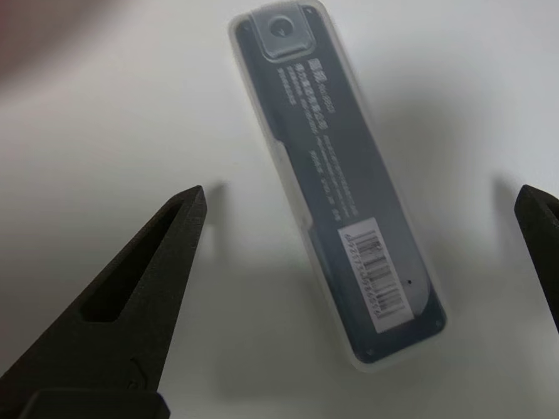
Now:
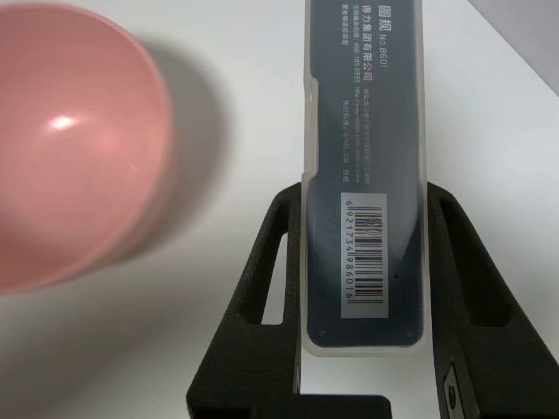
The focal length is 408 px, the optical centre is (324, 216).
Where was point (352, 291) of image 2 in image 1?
moved
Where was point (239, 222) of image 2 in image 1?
[137, 90]
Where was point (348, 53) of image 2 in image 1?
moved
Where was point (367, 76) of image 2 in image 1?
moved
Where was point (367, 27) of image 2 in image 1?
moved
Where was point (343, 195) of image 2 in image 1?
moved
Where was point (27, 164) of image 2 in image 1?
out of view
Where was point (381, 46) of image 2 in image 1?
moved
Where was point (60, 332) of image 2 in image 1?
out of view
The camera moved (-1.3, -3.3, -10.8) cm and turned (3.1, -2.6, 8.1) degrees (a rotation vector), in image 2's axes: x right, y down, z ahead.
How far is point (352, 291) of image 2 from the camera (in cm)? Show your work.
Match in image 1: it moved, so can't triangulate
Estimated depth ≈ 10.5 cm
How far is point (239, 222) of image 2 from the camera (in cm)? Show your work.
Match in image 1: (137, 90)
Lens distortion: small
With the camera's turn undone = (137, 90) rotated by (-3.1, 2.6, -8.1) degrees = (147, 141)
Parallax in x = 147 - 239 = -92 px
Pixels from centre = 147 - 324 = -177 px
Depth = (focal length × move right - pixels from centre × move ahead) / parallax = (408 × (-1.3) - (-177) × (-10.8)) / (-92) = (-530.4 - 1911.6) / (-92) = -2442 / (-92) = 26.5 cm
